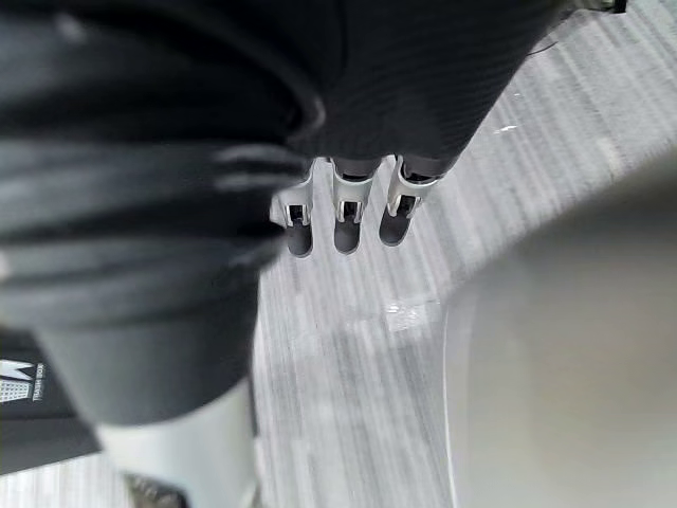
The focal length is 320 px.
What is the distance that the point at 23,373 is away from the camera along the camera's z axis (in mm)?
552

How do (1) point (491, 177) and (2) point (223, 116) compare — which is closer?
(2) point (223, 116)

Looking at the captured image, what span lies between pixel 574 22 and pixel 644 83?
0.19 meters

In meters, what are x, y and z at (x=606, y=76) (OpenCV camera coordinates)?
(0.497, -0.339, 0.554)

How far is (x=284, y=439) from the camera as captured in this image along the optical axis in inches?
26.00

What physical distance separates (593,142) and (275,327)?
2.317 feet

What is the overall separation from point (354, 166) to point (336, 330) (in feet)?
1.91

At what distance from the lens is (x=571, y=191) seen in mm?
535

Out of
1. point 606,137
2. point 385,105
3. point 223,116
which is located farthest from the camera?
point 606,137

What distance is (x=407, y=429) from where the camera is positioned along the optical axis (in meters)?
0.56

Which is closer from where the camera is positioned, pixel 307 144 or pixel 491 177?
pixel 307 144

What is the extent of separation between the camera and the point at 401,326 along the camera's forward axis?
1.998 feet

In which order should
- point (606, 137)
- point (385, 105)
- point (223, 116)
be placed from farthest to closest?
point (606, 137)
point (385, 105)
point (223, 116)

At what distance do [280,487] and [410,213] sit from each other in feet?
2.25

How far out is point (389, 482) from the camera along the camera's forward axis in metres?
0.55

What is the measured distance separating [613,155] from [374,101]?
667 millimetres

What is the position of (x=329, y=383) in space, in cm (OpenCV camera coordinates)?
(0.3, 23.7, 64.7)

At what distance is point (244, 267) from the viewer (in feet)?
0.20

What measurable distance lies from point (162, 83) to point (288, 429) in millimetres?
722

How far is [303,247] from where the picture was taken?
0.17m

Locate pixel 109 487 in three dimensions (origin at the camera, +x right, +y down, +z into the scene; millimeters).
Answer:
(-581, 588, 841)

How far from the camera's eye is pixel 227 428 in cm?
6.6
